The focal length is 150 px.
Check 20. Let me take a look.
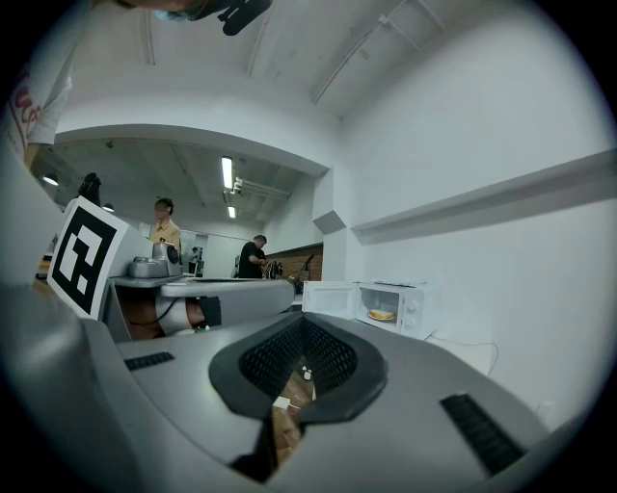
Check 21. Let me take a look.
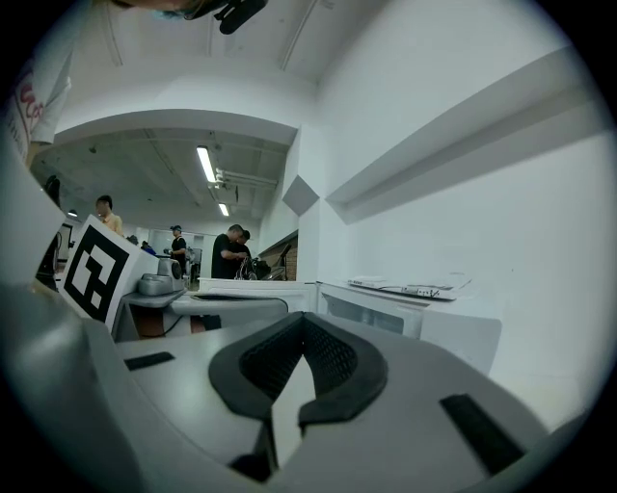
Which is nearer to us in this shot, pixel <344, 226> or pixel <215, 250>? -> Pixel <344, 226>
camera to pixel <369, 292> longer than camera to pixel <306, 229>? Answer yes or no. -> No
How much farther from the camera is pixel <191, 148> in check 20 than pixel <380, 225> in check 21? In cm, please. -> 182 cm
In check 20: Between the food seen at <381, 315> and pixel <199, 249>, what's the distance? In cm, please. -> 676 cm
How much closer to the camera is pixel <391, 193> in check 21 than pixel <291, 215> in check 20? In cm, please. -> 259 cm
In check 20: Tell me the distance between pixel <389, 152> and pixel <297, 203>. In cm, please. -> 214 cm
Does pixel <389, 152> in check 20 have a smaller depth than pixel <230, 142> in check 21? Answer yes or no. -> Yes
